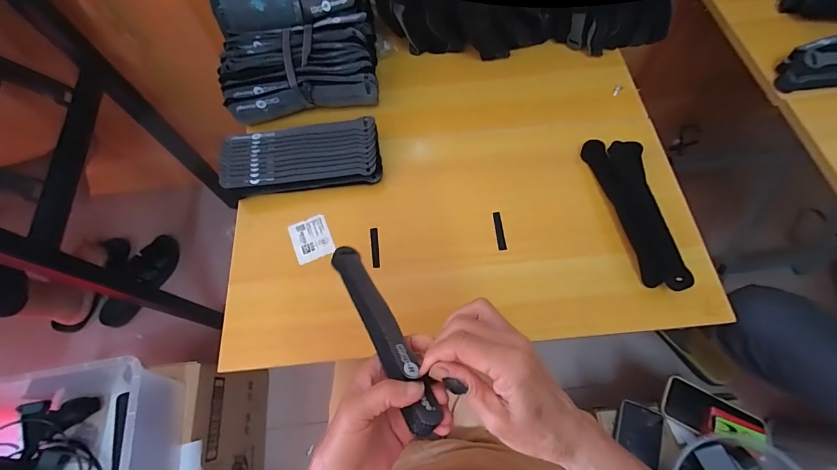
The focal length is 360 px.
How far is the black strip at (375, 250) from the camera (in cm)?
46.5
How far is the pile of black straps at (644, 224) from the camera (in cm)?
45.9
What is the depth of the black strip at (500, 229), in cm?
47.0
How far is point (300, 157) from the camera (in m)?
0.467
